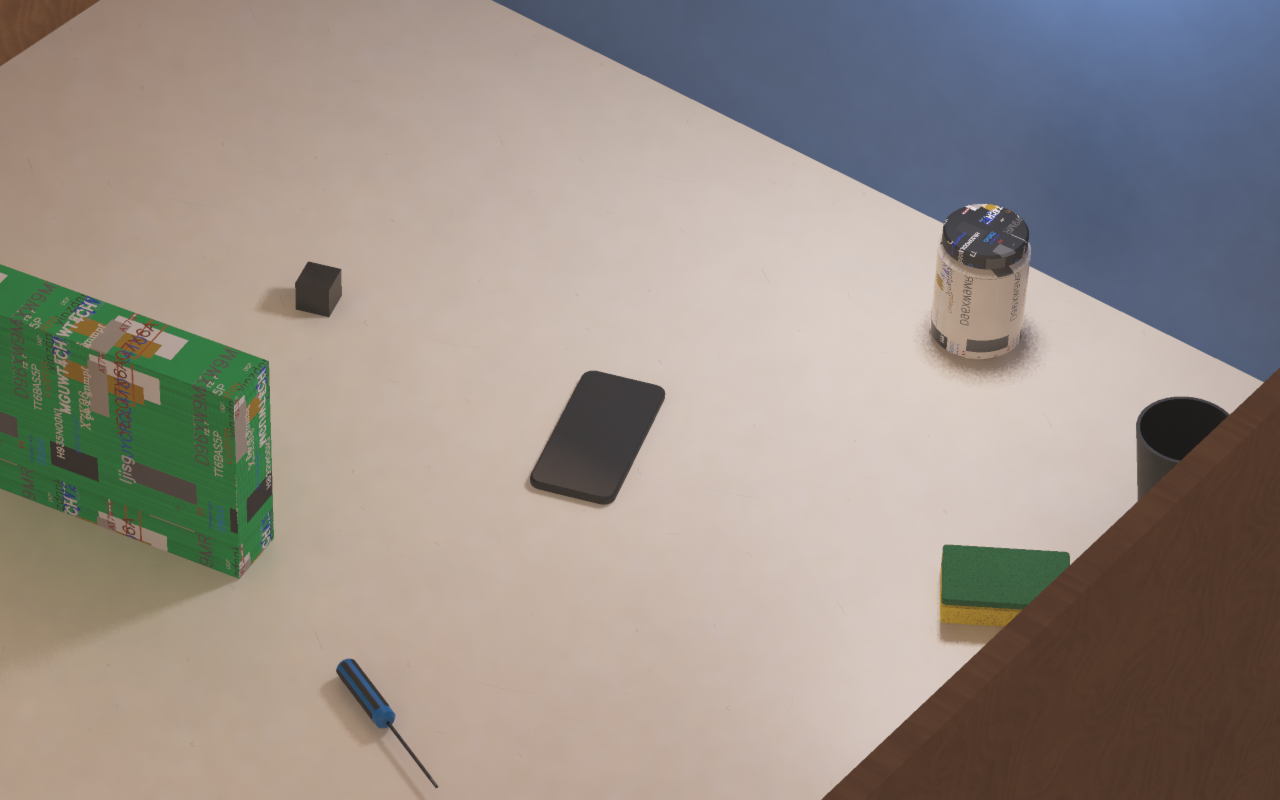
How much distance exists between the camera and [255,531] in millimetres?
3719

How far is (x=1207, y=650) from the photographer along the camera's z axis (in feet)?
10.394

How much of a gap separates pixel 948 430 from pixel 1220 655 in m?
0.717

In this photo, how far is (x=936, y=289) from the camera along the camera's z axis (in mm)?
3930

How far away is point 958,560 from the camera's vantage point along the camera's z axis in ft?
12.220

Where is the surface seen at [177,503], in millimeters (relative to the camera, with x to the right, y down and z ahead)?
(-361, 81, 3702)

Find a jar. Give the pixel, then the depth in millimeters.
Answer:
[980,282], 3888 millimeters

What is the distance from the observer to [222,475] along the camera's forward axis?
3657mm

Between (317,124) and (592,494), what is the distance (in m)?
0.543

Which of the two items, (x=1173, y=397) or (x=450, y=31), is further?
(x=450, y=31)

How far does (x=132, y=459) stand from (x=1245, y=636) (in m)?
0.945

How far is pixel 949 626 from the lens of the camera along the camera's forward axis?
145.92 inches

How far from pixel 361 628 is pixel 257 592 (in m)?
0.091

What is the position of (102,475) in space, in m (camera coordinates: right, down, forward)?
(-0.422, 0.059, 3.724)

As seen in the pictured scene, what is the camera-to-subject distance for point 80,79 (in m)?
4.202

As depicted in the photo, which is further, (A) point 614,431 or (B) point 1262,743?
(A) point 614,431

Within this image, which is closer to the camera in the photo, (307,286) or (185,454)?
(185,454)

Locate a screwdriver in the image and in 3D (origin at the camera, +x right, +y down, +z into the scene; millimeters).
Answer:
(372,702), at (-203, 230, 3599)

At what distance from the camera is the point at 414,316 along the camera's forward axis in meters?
3.970
